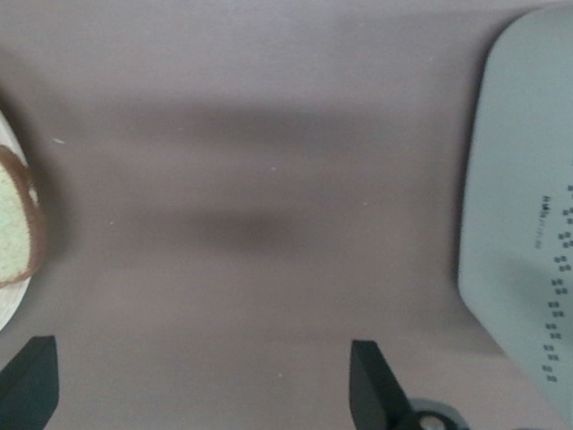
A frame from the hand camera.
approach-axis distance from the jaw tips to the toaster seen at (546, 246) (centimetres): 11
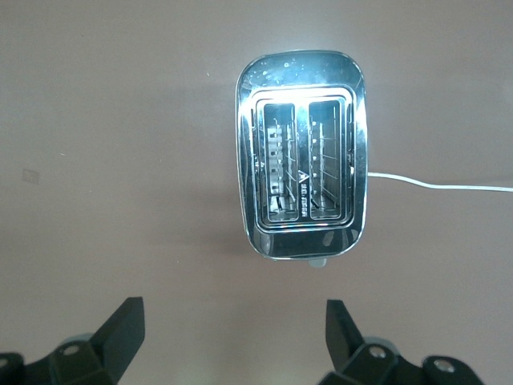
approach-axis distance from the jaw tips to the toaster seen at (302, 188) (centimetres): 22
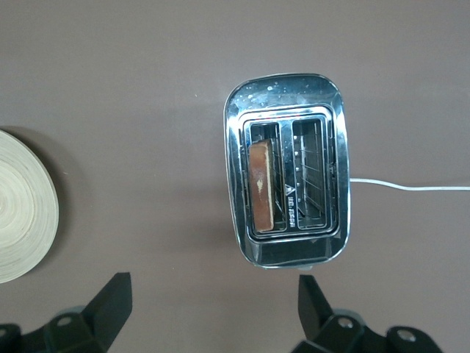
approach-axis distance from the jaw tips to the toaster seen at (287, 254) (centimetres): 21
